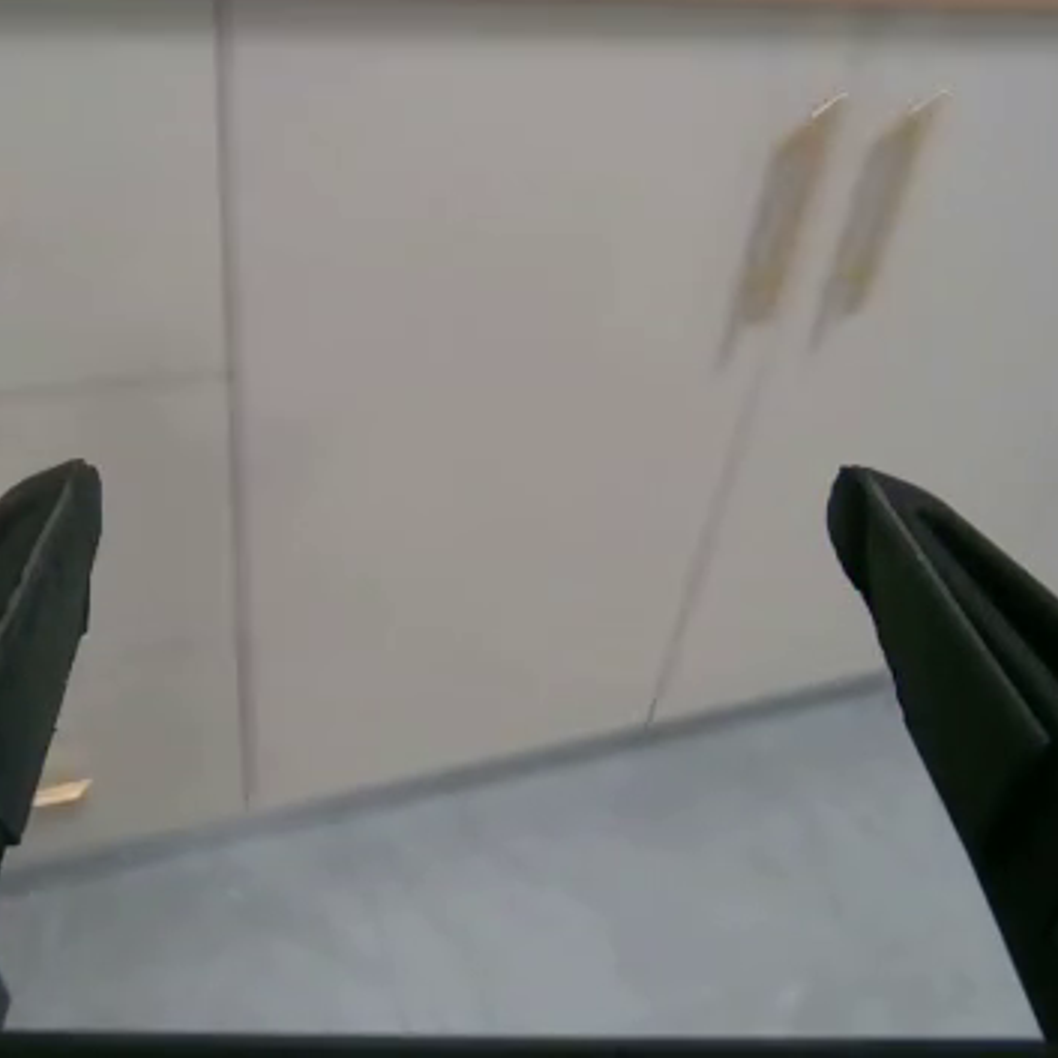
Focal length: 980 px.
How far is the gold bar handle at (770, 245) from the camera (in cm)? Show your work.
Real span ≈ 16.4 cm
Edges: (745, 326), (813, 112)
Apparent span = sqrt((813 - 745)^2 + (326 - 112)^2) = 225 px
Depth = focal length * real span / apparent span = 980 * 16.4 / 225 = 71.4 cm
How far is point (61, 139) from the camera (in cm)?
53.3
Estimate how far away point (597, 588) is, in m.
0.931
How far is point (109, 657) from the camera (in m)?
0.770
